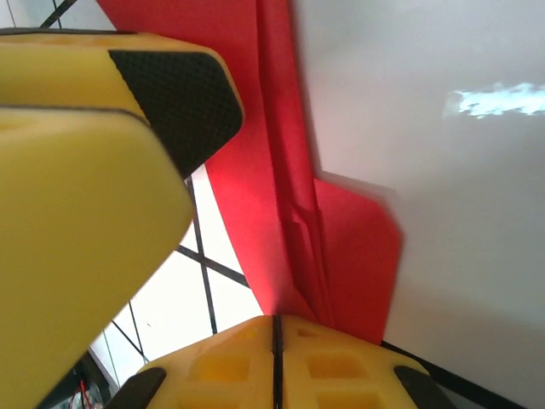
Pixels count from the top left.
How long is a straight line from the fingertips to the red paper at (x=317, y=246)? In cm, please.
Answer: I'd put it at 3.3 cm.
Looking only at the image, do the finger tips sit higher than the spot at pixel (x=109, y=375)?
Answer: Yes.
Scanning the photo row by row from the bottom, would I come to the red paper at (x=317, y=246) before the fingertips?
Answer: No.
